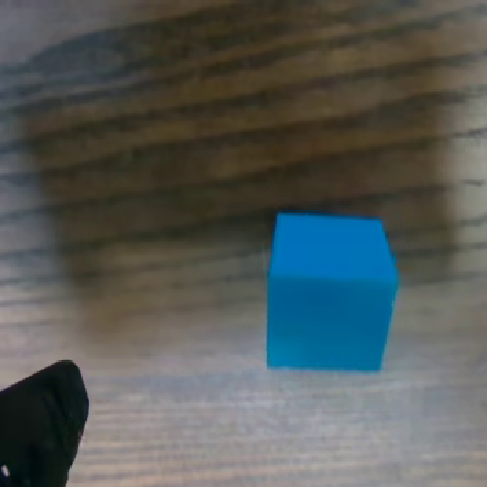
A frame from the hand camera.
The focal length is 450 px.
Query: Could you tell me whether the blue cube would fit into a gap 4.1 cm wide?
Result: yes
Query: how long is the blue cube
No need to be exact. Reply in plain English.
Result: Measured end to end, the blue cube is approximately 4 cm.
Query: What's the depth to the blue cube? No need to be exact. Reply in plain English.
Result: In camera coordinates, the blue cube has a depth of 9 cm.
